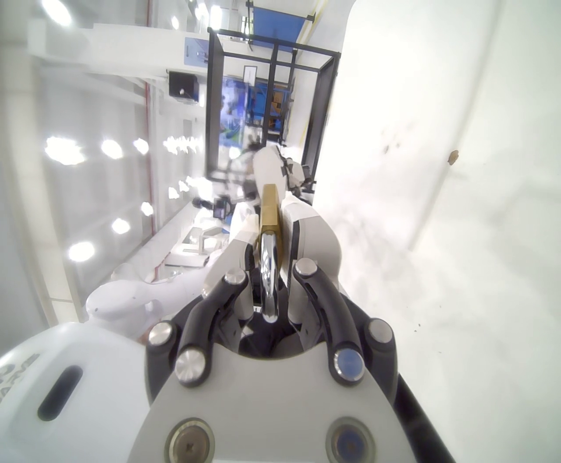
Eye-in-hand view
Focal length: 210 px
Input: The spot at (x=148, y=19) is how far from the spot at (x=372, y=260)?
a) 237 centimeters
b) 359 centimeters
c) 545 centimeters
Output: c) 545 centimeters
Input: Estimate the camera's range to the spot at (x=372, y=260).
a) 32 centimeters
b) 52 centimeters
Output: a) 32 centimeters
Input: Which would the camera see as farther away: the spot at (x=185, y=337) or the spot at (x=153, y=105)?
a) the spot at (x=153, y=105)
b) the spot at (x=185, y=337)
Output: a) the spot at (x=153, y=105)
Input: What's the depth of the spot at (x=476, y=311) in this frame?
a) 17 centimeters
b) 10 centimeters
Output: a) 17 centimeters
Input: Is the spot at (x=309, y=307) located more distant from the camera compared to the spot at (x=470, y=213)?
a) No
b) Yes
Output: a) No
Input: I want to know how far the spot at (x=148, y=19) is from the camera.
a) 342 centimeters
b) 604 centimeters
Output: a) 342 centimeters
